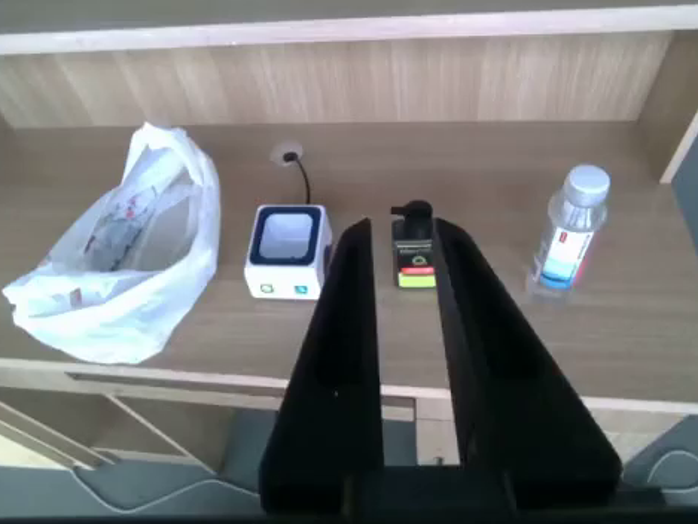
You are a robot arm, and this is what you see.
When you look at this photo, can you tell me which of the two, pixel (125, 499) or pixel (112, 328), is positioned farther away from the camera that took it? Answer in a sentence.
Pixel (125, 499) is further away.
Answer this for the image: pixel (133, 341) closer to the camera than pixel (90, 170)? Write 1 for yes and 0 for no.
1
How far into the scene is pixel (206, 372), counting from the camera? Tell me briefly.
About 54.0 centimeters.
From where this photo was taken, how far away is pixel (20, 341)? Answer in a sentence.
Its depth is about 58.8 centimeters.
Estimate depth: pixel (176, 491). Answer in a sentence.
It's roughly 106.7 centimeters from the lens.
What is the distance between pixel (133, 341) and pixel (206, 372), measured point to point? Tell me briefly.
Just about 9.4 centimeters.
